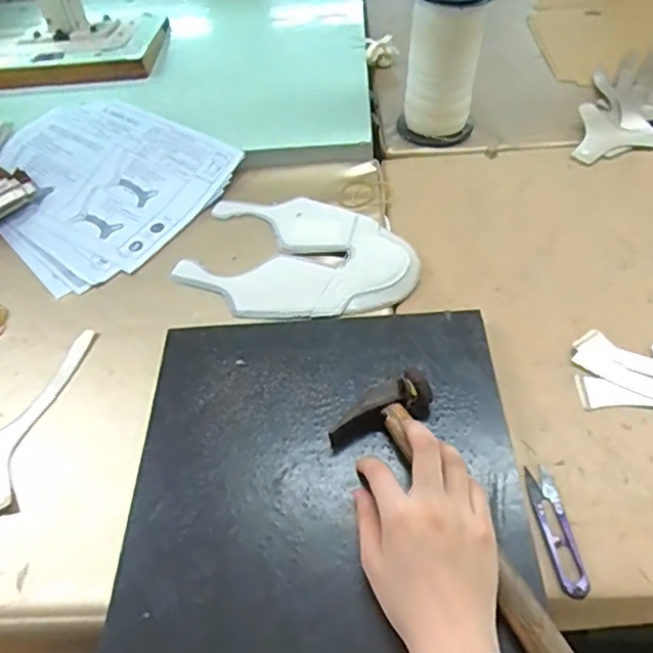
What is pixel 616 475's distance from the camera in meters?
0.467

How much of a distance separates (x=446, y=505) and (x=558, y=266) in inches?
12.65

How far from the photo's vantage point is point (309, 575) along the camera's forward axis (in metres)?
0.417

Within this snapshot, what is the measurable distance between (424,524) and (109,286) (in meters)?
0.422

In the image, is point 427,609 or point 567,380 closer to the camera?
point 427,609

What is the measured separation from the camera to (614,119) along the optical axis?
0.716 metres

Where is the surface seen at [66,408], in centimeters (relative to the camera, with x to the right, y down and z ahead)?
(-23.8, 7.5, 54.4)

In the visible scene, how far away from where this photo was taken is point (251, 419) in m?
0.495

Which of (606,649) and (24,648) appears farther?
(606,649)

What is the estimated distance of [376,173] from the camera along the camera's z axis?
0.707 metres

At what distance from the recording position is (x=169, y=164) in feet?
2.332

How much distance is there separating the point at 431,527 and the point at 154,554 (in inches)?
8.08

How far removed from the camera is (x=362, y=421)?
479mm

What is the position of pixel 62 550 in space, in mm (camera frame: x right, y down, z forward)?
(-206, 175, 465)

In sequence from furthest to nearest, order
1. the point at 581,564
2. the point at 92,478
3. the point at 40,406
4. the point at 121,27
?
the point at 121,27, the point at 40,406, the point at 92,478, the point at 581,564

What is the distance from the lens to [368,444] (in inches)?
18.84

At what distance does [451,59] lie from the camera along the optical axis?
659mm

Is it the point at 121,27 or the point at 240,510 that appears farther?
the point at 121,27

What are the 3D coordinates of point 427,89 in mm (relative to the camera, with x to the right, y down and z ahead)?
(116, -273, 684)

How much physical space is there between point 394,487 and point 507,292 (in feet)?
0.897

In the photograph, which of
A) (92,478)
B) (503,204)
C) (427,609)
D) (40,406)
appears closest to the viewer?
(427,609)

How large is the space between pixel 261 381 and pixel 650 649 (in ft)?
2.618

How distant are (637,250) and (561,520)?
313 millimetres
